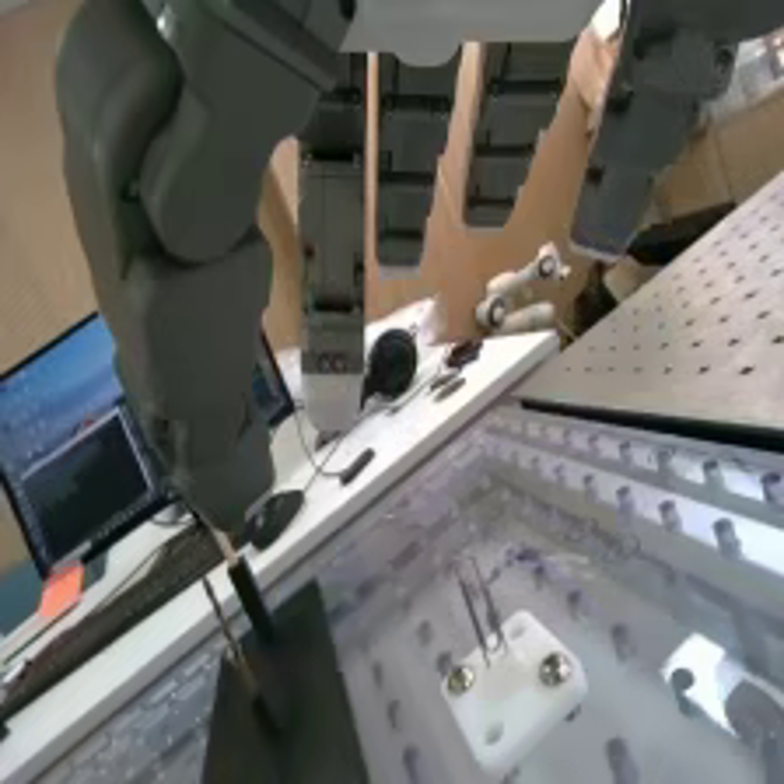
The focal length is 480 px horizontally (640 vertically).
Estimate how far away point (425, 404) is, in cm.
82.9
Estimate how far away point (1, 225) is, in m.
2.252
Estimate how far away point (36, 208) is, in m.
2.290
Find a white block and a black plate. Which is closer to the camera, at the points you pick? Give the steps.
White block: pixel (516, 687), depth: about 15.6 cm
Black plate: pixel (299, 691), depth: about 22.4 cm
Compare the depths: 15.6 < 22.4
Closer: white block
